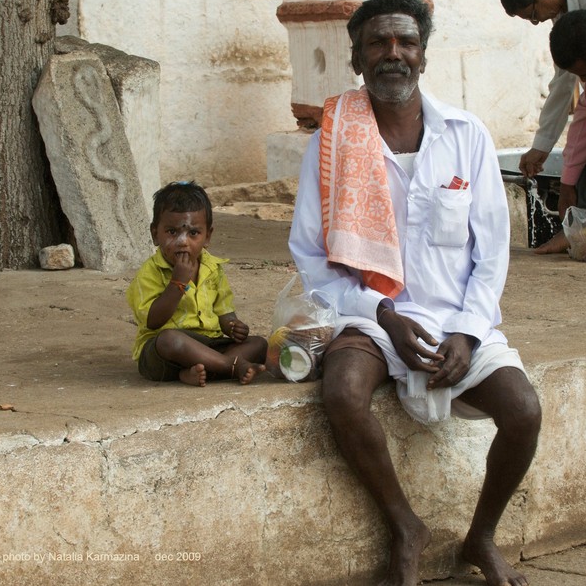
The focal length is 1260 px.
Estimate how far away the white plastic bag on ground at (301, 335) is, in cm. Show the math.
Opposite edges: (299, 275), (273, 374)
Actual span ≈ 25.9 cm
Span in the image = √((299 - 273)² + (374 - 275)²) = 102 px
Depth = focal length · actual span / span in the image = 1260 · 25.9 / 102 = 319.9 cm
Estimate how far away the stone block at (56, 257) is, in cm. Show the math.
Opposite edges: (38, 256), (74, 256)
Actual span ≈ 15.4 cm
Span in the image = 74 - 38 = 36 px
Depth = focal length · actual span / span in the image = 1260 · 15.4 / 36 = 539.0 cm
